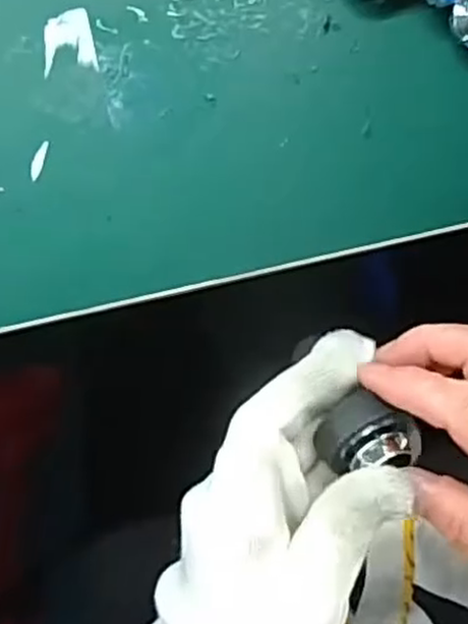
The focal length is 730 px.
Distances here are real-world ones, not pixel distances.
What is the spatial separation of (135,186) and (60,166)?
3.1 cm

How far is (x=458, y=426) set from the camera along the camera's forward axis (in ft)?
0.82

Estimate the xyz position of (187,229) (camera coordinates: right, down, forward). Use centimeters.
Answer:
(-1.7, -3.3, 27.6)

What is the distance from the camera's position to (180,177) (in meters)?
0.28

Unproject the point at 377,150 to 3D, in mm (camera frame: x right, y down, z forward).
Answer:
(56, -64, 274)

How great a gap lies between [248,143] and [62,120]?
7.3 centimetres

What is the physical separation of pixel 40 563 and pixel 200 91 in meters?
0.71

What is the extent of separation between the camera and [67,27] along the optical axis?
280 millimetres

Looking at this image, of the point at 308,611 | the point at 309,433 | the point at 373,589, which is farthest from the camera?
the point at 373,589

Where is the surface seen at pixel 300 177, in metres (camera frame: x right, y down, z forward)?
(0.026, -0.053, 0.277)

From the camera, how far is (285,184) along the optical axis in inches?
10.92

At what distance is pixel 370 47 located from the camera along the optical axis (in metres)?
0.27

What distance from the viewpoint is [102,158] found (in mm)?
278

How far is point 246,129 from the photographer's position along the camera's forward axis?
276mm

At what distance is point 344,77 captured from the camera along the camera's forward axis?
0.895 ft

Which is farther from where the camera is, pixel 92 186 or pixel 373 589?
pixel 373 589

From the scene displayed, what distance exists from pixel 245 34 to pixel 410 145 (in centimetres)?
7.9

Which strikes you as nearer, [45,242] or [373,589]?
[45,242]

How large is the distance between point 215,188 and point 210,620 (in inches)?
5.91

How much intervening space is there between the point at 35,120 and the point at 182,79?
0.06 m

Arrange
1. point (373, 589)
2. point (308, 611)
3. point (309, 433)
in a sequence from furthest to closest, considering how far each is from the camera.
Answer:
point (373, 589) → point (309, 433) → point (308, 611)

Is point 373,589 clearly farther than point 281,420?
Yes

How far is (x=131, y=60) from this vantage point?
11.00 inches
